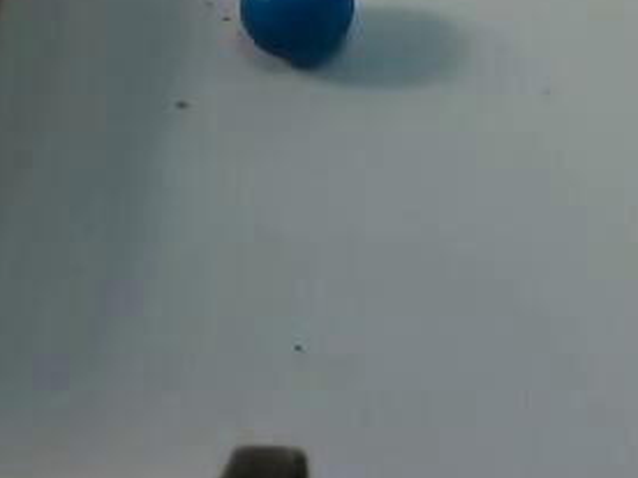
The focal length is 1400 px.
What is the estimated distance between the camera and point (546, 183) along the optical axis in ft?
1.567

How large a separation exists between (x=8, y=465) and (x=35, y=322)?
51 millimetres

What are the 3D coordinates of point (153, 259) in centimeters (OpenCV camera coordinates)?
(-5.5, 0.7, 47.2)

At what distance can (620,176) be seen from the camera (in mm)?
477

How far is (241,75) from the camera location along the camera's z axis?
20.56 inches

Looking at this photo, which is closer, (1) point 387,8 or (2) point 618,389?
(2) point 618,389

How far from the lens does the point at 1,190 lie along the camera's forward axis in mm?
497

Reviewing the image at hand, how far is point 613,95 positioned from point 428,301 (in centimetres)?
11.1

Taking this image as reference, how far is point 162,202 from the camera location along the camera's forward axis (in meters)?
0.487

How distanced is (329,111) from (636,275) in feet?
0.418

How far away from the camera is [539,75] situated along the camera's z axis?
510mm

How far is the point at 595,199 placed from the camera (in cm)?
47.2

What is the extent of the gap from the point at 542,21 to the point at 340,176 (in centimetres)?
10.5

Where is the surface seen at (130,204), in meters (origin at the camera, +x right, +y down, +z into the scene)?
(-0.065, -0.012, 0.488)

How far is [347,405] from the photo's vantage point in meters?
0.431

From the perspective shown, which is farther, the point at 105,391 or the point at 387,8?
the point at 387,8

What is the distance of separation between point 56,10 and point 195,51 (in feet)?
0.203

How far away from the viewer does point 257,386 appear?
43.8 cm

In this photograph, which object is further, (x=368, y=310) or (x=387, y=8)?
(x=387, y=8)

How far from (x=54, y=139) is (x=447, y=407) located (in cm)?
18.0

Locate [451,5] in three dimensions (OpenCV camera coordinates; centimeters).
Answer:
(5.1, -9.0, 53.6)
